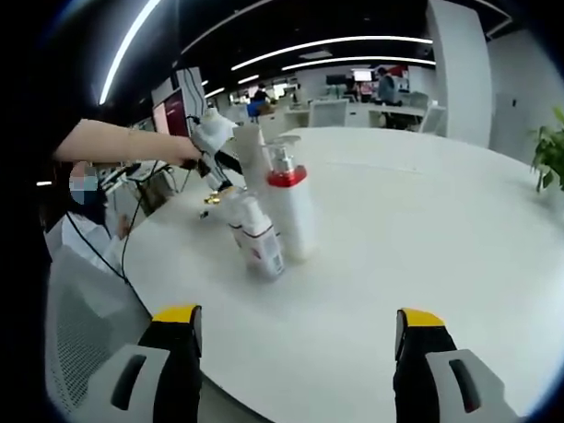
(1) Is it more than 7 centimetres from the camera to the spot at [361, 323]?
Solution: yes
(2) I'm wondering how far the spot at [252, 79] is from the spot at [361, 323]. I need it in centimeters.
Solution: approximately 583 centimetres
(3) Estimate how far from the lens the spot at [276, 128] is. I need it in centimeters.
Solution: approximately 260 centimetres
